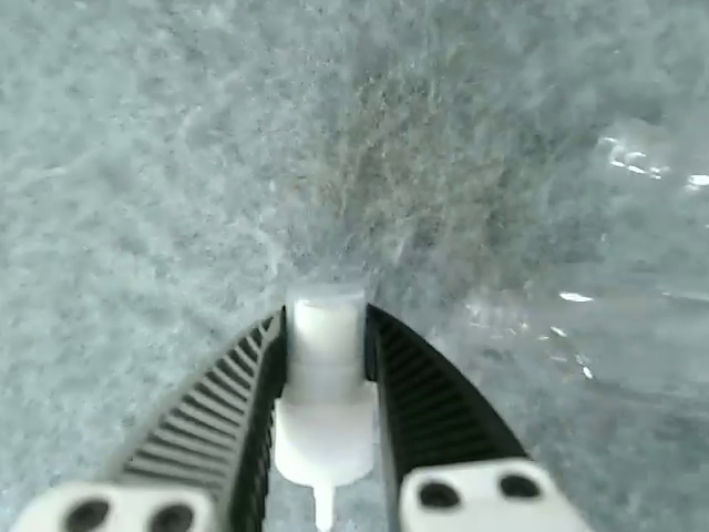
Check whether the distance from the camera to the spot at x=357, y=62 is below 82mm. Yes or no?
No.

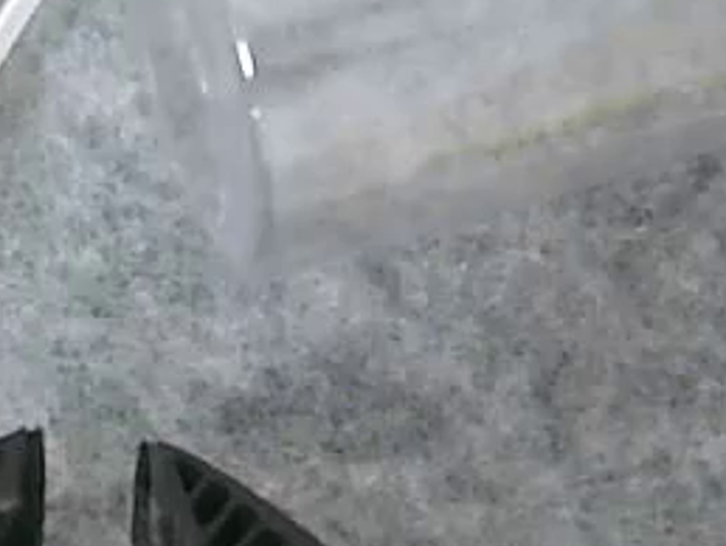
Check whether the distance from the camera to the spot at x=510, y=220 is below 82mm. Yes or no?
No.

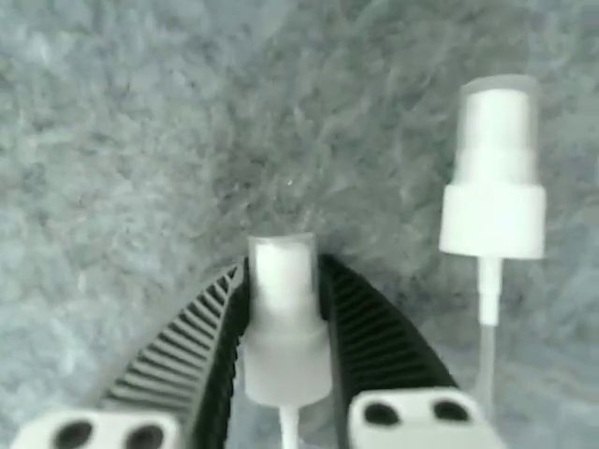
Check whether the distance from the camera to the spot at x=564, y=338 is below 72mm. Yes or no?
No.

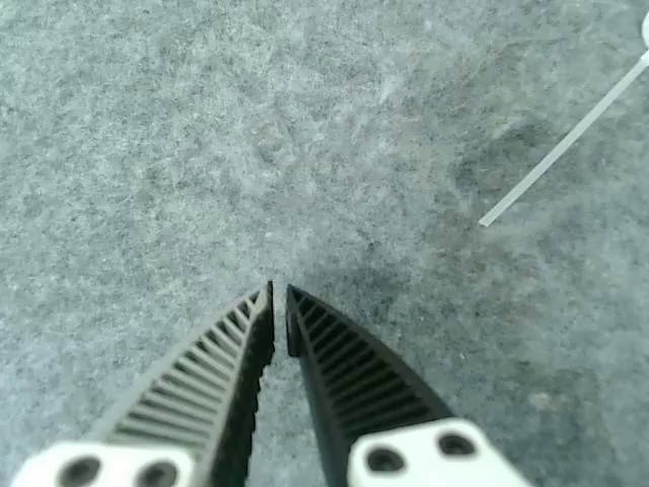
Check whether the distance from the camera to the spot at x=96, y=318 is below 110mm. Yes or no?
No.

